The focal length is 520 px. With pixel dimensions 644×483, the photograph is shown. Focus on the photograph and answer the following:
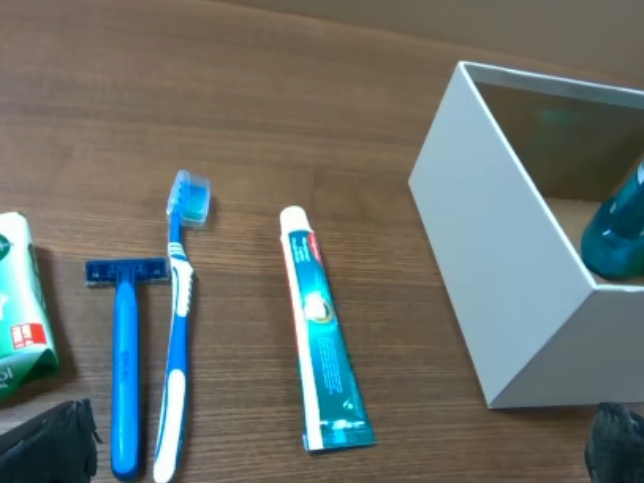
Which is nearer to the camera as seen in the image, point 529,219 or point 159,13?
point 529,219

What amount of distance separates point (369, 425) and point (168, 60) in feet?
1.16

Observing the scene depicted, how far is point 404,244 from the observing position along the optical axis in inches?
13.54

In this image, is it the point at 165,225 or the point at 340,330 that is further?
the point at 165,225

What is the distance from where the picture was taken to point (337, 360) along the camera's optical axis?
25.5cm

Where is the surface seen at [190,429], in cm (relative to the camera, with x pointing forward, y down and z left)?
(23.1, 8.4, 5.8)

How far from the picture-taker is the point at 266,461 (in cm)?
22.7

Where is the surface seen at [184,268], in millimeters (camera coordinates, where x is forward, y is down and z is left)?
(279, 14, 74)

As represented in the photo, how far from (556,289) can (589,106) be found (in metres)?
0.20

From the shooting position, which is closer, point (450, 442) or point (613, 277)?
point (450, 442)

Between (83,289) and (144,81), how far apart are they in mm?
214

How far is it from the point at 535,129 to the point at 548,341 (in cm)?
19.6

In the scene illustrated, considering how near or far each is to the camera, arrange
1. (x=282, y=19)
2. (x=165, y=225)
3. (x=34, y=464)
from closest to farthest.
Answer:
(x=34, y=464) → (x=165, y=225) → (x=282, y=19)

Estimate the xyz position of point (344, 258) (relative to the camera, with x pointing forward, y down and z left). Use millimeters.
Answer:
(323, 11, -14)

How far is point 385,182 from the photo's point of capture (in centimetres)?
38.7

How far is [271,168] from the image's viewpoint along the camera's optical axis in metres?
0.37

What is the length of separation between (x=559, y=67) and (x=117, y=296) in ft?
1.96

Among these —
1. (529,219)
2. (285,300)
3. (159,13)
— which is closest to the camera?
(529,219)

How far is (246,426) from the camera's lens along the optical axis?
23.6cm

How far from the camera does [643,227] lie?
12.92 inches

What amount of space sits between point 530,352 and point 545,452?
0.207 feet

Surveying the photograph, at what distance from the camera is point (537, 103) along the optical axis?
0.35 meters

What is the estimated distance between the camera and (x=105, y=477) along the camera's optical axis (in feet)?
0.69
